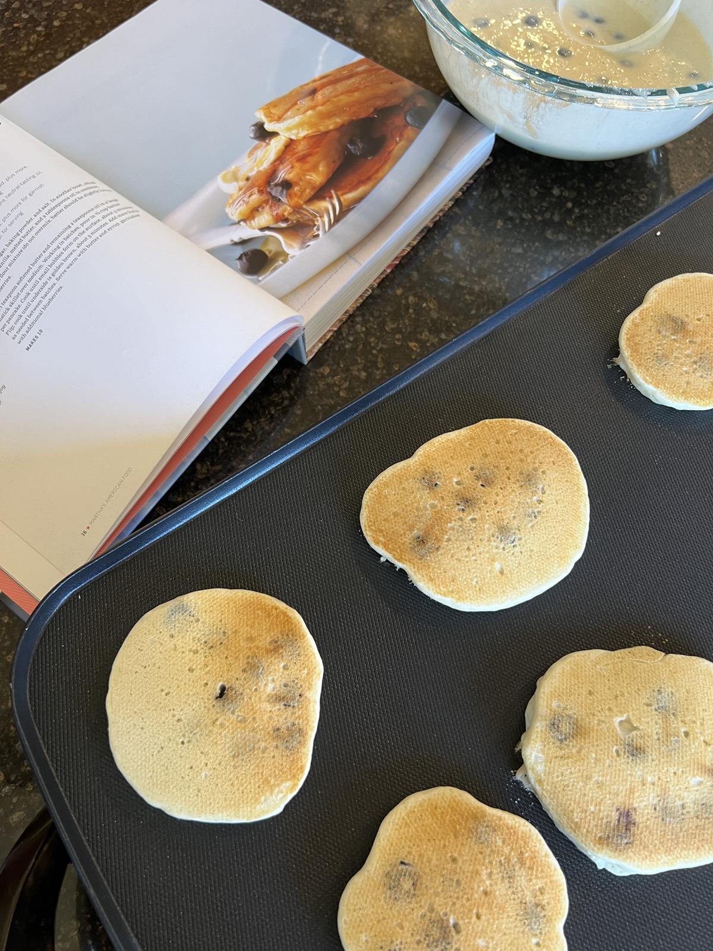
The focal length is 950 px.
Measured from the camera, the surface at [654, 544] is 449 mm away.
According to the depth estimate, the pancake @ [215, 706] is 403 mm from the camera.
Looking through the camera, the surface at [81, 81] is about 574 mm away.
